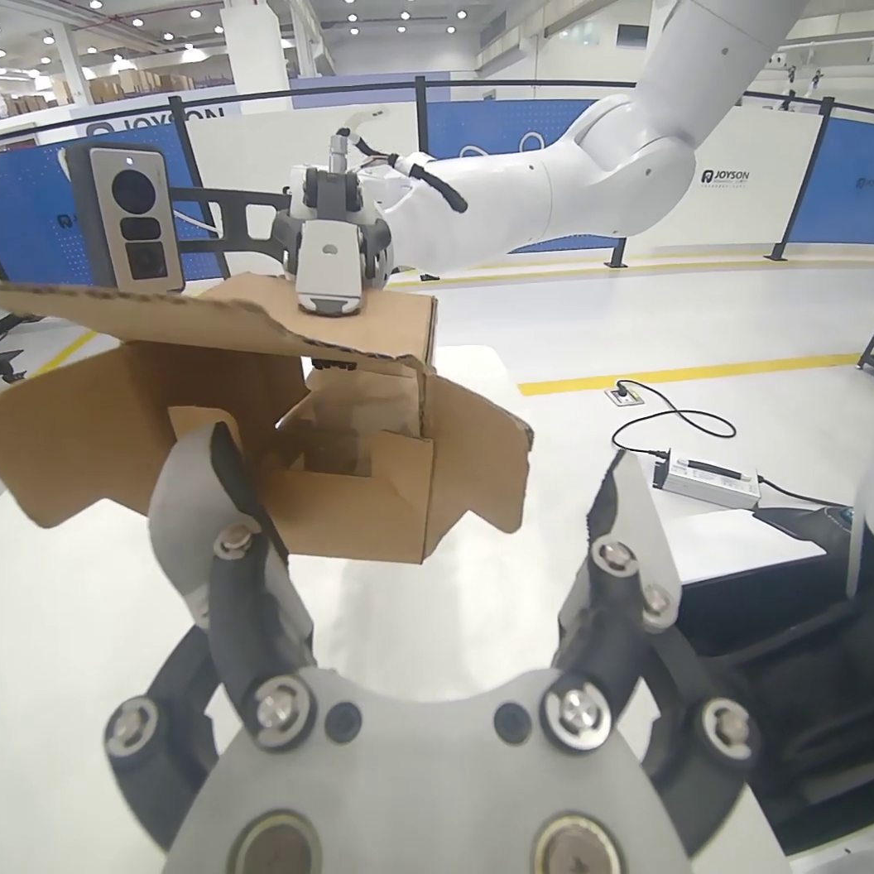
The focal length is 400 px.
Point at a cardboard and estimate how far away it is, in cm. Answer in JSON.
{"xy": [404, 459], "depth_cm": 12.7}
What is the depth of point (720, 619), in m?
0.574
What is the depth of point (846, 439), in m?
1.382
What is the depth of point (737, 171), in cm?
269.9
